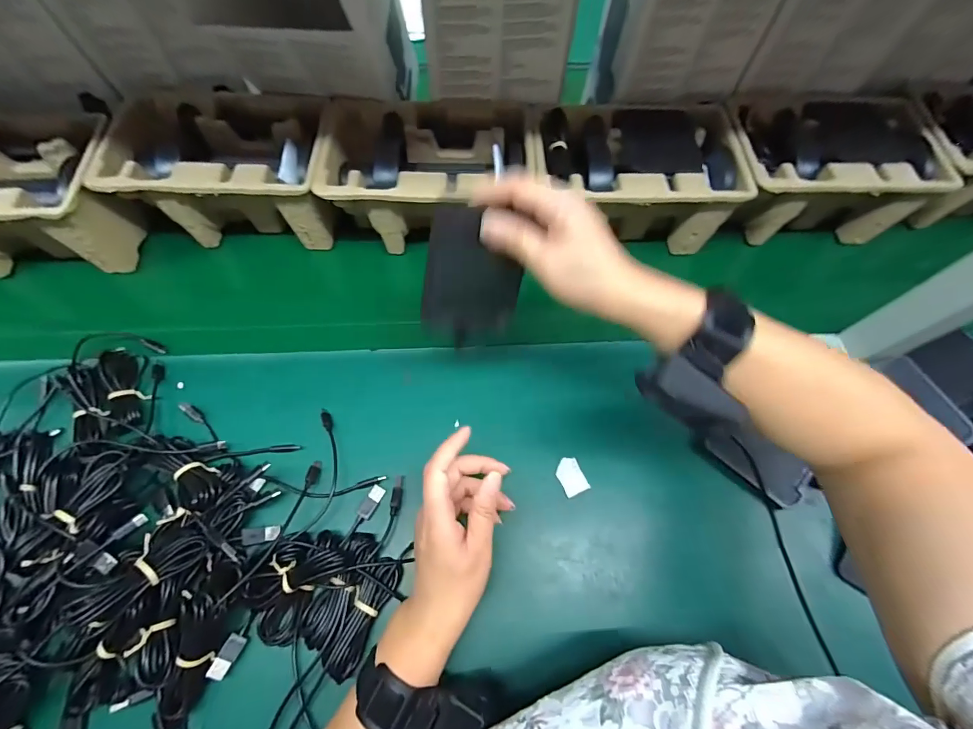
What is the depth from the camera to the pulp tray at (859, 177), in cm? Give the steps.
Opposite edges: (750, 168), (955, 170)
Real size parallel to the image plane: about 25.1 cm
Size in the image = sqrt((955 - 750)^2 + (170 - 168)^2) = 205 px
Focal length: about 420 px
Distance from the camera = focal length * real size / size in the image = 420 * 25.1 / 205 = 51.4 cm
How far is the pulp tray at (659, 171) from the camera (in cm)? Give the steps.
Opposite edges: (535, 170), (750, 170)
Real size parallel to the image plane: about 25.5 cm
Size in the image = 750 - 535 = 215 px
Distance from the camera = focal length * real size / size in the image = 420 * 25.5 / 215 = 49.8 cm
